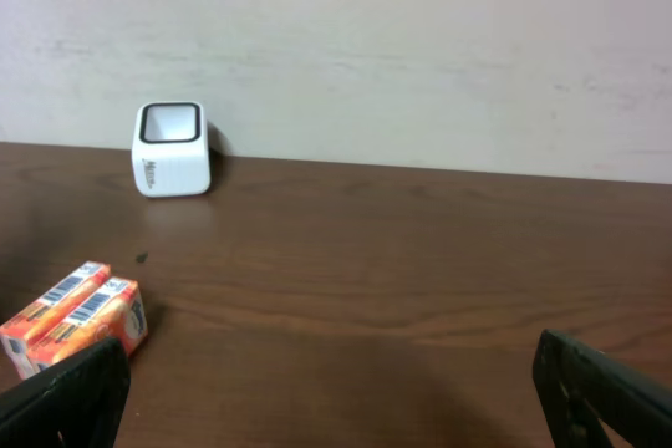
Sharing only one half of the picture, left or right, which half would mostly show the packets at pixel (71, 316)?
left
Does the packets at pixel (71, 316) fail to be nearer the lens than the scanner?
no
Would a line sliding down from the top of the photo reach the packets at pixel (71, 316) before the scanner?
no
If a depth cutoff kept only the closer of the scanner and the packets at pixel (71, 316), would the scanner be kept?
no
